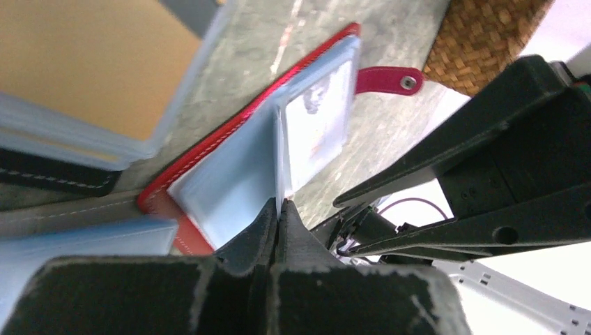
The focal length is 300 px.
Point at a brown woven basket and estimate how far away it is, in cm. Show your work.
Pixel: (487, 29)
Endpoints: (443, 19), (520, 52)
Apparent size = √((520 − 443)² + (52 − 19)²) = 84 px
Physical size ≈ 8.3 cm
Depth = focal length × physical size ÷ apparent size = 300 × 8.3 ÷ 84 = 29.6 cm
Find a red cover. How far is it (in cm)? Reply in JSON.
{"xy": [380, 78], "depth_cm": 20.7}
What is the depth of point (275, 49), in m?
0.141
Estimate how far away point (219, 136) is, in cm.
13.7
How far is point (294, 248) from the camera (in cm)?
8.5
